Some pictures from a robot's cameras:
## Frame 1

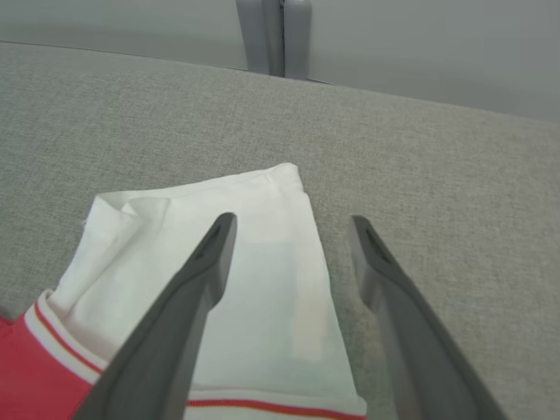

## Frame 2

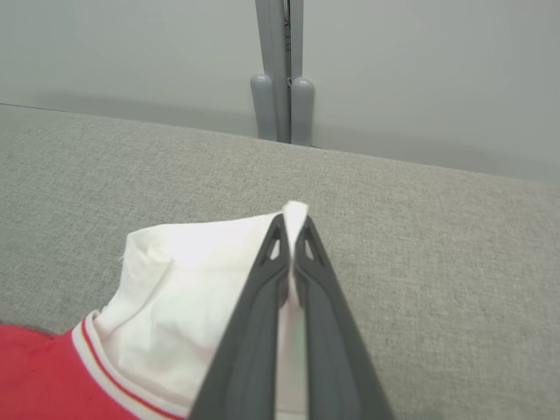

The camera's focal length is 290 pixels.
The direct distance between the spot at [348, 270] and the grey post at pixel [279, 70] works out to 38.0 cm.
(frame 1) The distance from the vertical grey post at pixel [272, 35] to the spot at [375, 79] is 18.2 cm.
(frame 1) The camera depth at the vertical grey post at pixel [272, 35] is 43.6 cm.
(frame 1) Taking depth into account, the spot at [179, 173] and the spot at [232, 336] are 9.3 cm apart.
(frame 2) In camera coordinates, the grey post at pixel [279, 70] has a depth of 44.7 cm.
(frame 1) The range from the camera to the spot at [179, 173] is 16.5 cm.
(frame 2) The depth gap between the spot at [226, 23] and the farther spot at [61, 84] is 19.3 cm.
